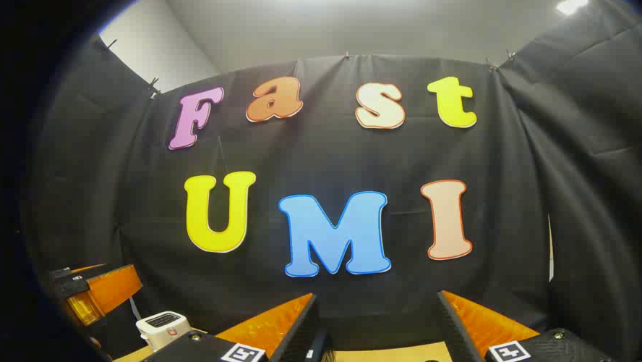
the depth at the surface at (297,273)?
70.2 centimeters or so.
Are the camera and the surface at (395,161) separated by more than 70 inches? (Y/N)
N
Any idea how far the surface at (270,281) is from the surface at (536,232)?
Looks like 96.1 centimeters.
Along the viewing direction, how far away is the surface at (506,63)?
Maybe 71.4 centimeters.
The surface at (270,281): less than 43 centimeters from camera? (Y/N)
N
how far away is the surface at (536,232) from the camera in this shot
Roughly 52.5 centimeters from the viewpoint.
